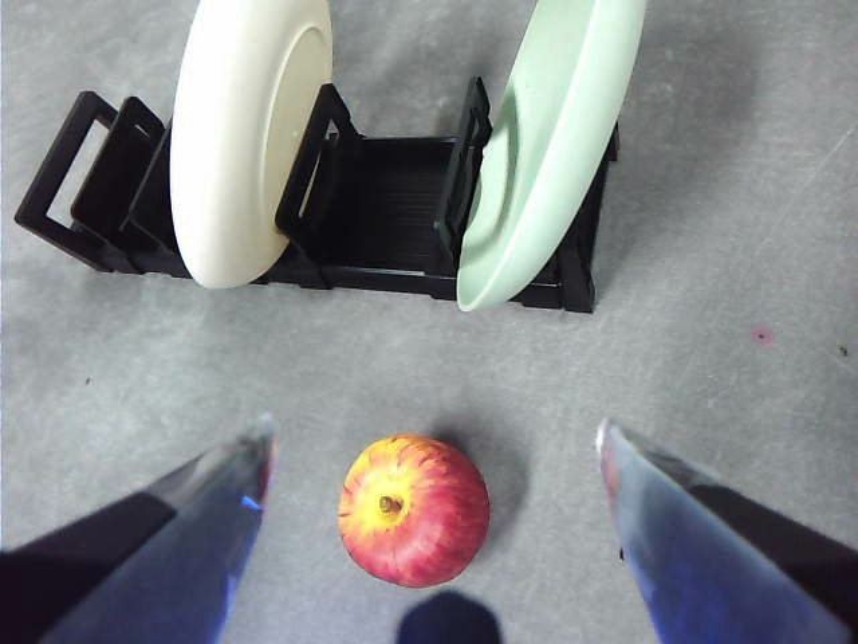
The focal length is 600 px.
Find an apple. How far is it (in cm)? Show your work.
Location: (416, 497)
Opposite edges: (399, 584), (430, 439)
Span in pixels = √((430 − 399)² + (584 − 439)²) = 148 px
Physical span ≈ 6.5 cm
Distance = focal length × physical span / span in pixels = 600 × 6.5 / 148 = 26.4 cm
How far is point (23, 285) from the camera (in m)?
0.512
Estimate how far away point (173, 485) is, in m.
0.098
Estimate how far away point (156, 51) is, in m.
0.587
